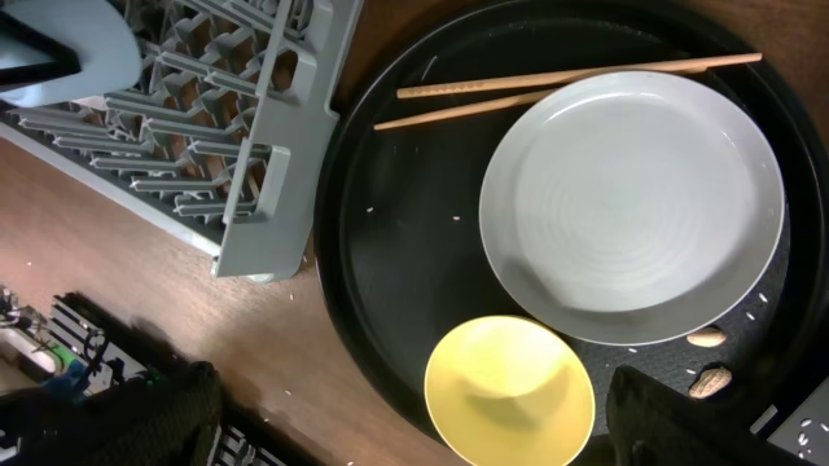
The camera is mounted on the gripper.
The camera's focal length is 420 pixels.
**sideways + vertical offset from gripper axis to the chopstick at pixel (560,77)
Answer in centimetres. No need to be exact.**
It's 10 cm to the right and 5 cm up.

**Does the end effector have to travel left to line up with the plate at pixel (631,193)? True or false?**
False.

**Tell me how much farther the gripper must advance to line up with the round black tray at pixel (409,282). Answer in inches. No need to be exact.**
Close to 10 in.

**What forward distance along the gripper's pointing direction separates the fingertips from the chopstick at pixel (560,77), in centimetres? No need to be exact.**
Estimated 25 cm.

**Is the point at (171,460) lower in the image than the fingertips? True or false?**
True.

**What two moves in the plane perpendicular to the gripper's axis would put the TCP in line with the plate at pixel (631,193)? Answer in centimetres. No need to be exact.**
The alignment correction needed for the plate at pixel (631,193) in gripper coordinates is 16 cm to the right and 3 cm down.

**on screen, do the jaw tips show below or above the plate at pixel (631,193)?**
The jaw tips appear below the plate at pixel (631,193) in the shot.

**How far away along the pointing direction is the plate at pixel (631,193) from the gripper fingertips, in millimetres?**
Approx. 214 mm.

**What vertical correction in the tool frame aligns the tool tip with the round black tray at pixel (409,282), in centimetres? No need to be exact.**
It's 12 cm down.

